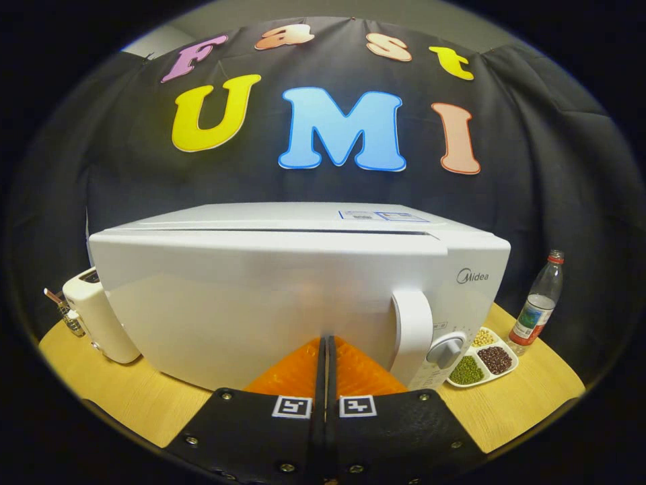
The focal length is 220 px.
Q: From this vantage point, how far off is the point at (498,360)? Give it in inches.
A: The picture puts the point at (498,360) at a depth of 8.2 inches.
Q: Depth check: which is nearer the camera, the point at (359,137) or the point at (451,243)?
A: Looking at the point at (359,137) and the point at (451,243), the camera sits closer to the point at (451,243).
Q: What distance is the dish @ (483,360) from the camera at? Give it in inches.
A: The dish @ (483,360) sits 8.8 inches from the camera.
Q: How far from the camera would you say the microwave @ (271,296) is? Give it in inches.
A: Seen from the camera, the microwave @ (271,296) lies at a depth of 5.1 inches.
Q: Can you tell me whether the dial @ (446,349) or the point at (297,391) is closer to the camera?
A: Between the dial @ (446,349) and the point at (297,391), the one more in the foreground is the point at (297,391).
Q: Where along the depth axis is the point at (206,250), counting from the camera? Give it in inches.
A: The estimated depth of the point at (206,250) from the camera is 4.8 inches.
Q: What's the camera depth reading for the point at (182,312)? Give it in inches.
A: The distance between the camera and the point at (182,312) comes out to 5.5 inches.
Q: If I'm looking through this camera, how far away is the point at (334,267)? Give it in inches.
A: The picture puts the point at (334,267) at a depth of 4.8 inches.
